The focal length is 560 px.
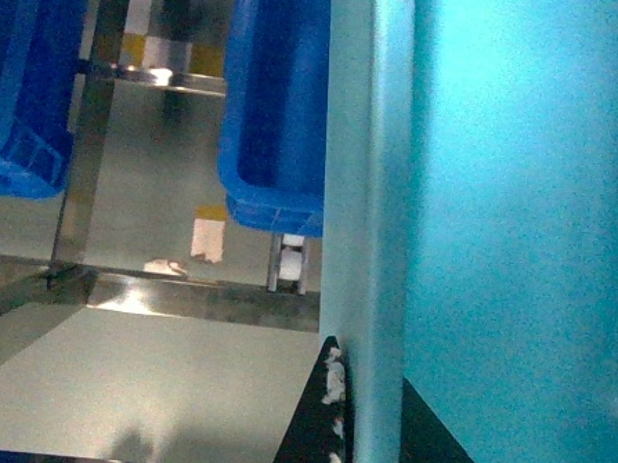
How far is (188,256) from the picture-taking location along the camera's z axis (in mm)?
780

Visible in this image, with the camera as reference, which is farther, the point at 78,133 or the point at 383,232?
the point at 78,133

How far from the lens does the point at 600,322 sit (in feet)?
0.547

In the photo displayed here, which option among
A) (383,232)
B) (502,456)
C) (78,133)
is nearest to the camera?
(383,232)

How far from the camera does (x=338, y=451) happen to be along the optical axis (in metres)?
0.069

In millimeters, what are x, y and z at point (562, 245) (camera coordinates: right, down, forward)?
(75, 4, 167)

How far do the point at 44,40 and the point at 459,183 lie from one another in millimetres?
401

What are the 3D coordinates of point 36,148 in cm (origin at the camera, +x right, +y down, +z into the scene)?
(-22.4, -6.8, 45.2)

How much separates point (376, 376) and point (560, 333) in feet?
0.380

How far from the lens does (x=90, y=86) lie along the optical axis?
54.9 cm

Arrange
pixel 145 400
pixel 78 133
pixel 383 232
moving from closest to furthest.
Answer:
1. pixel 383 232
2. pixel 78 133
3. pixel 145 400

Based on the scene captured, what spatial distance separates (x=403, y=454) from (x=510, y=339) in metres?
0.101

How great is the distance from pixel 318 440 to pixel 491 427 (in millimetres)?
103

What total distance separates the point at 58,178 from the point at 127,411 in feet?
1.332

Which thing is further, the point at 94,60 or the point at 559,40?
the point at 94,60

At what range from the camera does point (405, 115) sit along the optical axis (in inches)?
2.46

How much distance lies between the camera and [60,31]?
479 mm

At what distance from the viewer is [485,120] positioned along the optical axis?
16.4cm

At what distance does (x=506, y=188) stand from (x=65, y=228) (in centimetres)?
46.6

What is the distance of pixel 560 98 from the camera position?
0.168 m

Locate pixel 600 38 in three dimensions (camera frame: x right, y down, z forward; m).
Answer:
(0.089, -0.059, 0.172)

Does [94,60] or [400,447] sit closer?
[400,447]

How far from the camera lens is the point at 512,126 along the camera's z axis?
16.5 cm
